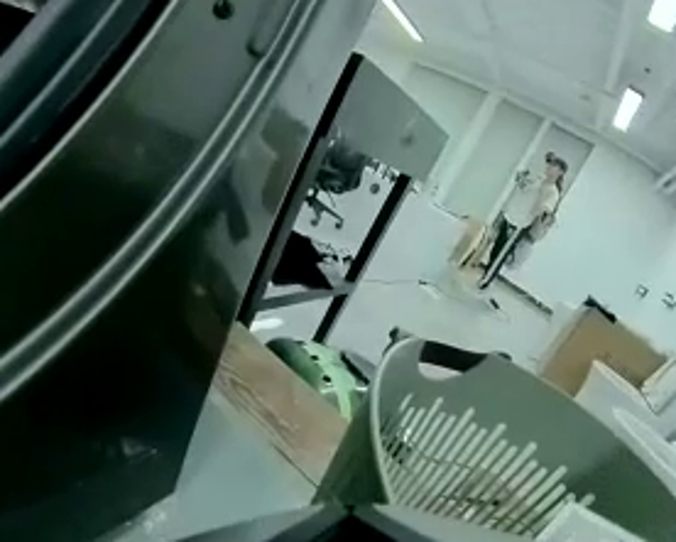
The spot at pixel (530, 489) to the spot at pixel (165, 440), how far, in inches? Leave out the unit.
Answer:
13.3
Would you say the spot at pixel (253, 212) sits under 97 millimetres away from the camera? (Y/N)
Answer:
N.
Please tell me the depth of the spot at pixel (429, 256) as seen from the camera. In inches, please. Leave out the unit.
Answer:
118.4
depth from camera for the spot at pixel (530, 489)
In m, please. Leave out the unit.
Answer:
0.295
